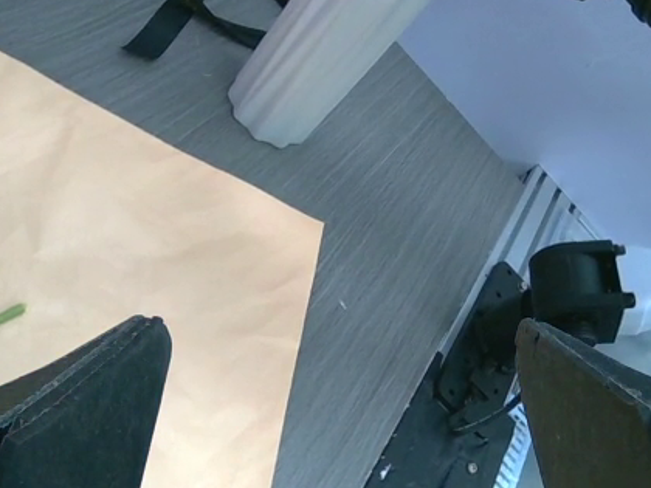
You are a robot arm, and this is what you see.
> closer to camera: the spot at pixel (518,302) or the spot at pixel (423,95)?
the spot at pixel (518,302)
> i need the depth for the spot at pixel (520,11)
68.7 centimetres
> Distance of the spot at pixel (144,200) from the lens?
44.7 centimetres
> What's the z-distance of the spot at pixel (197,479) from the camera?
38.0 centimetres
> Can you tell how far the spot at pixel (327,182) is from the camera?
56.4 centimetres
> what is distance of the spot at pixel (561,109) to the camera
73.3 centimetres
